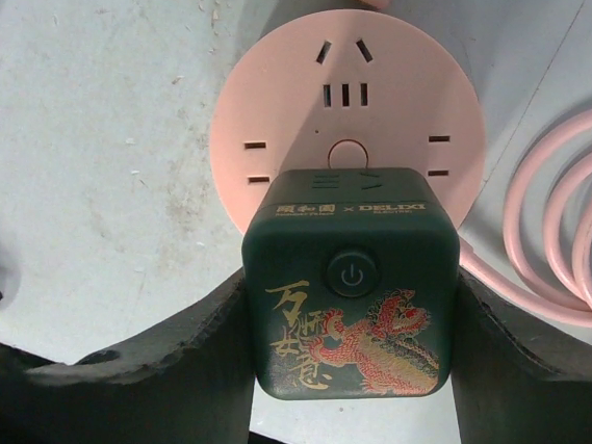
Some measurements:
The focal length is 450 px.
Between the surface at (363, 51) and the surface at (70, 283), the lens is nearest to the surface at (363, 51).
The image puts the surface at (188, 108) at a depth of eighteen centimetres.
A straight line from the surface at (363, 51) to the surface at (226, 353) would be ten centimetres long.
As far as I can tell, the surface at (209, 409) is ten centimetres from the camera.
